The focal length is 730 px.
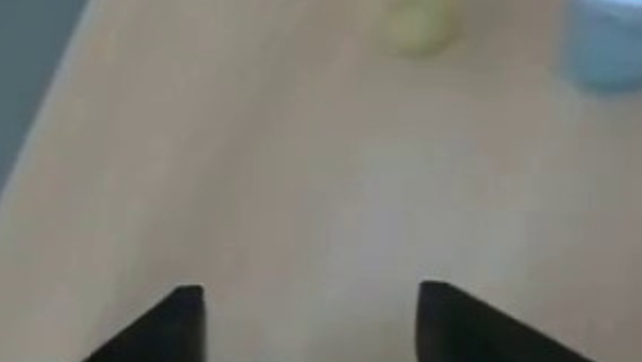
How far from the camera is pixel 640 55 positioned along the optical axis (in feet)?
0.520

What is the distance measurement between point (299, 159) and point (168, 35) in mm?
56

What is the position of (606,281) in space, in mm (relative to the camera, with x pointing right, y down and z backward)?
(64, 23, -172)

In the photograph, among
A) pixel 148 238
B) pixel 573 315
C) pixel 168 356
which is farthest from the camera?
pixel 148 238

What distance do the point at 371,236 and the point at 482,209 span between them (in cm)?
2.8

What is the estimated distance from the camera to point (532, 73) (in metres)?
0.184

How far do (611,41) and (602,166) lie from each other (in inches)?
1.45

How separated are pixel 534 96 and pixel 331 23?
5.6 cm

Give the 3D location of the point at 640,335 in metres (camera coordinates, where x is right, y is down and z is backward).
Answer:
(0.070, 0.034, -0.169)

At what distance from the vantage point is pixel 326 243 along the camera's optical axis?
0.625 ft

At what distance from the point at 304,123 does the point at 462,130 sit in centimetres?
4.1

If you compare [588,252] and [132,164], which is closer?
[588,252]

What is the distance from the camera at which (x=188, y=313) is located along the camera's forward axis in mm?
92

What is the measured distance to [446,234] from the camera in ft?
0.601

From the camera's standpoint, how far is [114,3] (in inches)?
8.61

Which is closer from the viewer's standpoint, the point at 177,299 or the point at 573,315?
the point at 177,299

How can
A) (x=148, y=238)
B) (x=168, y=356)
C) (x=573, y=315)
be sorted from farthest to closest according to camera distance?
1. (x=148, y=238)
2. (x=573, y=315)
3. (x=168, y=356)

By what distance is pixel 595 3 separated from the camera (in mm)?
126

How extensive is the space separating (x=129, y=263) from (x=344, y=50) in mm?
84

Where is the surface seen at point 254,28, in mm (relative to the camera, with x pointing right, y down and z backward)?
(-19, -43, -205)

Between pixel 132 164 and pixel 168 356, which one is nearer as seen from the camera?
pixel 168 356

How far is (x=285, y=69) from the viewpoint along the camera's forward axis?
0.201 metres

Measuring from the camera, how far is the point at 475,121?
185 millimetres
